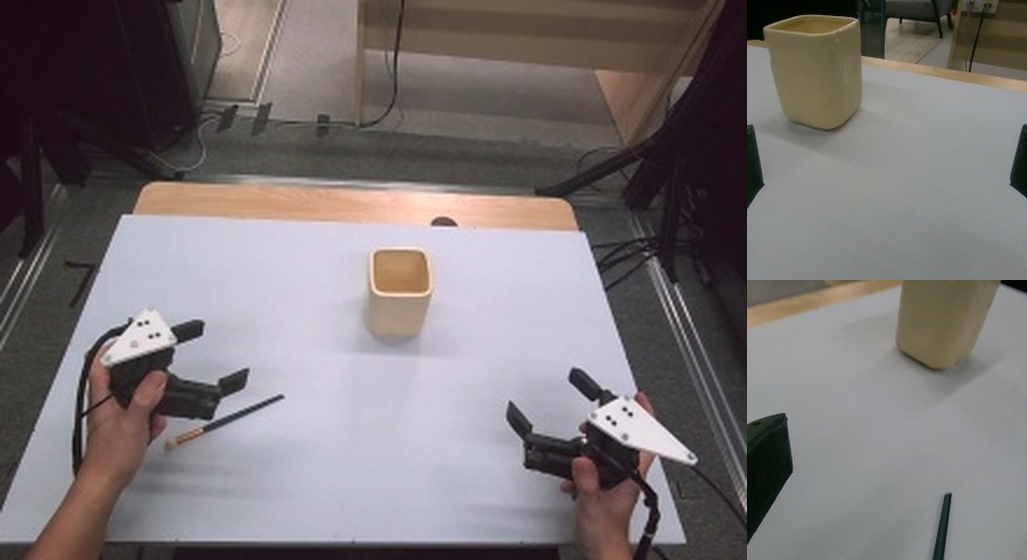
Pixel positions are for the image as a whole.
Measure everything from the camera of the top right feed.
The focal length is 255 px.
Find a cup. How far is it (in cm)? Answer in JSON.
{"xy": [817, 70], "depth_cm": 25.2}
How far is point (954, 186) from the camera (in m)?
0.229
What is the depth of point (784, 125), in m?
0.317
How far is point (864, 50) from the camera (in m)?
1.867
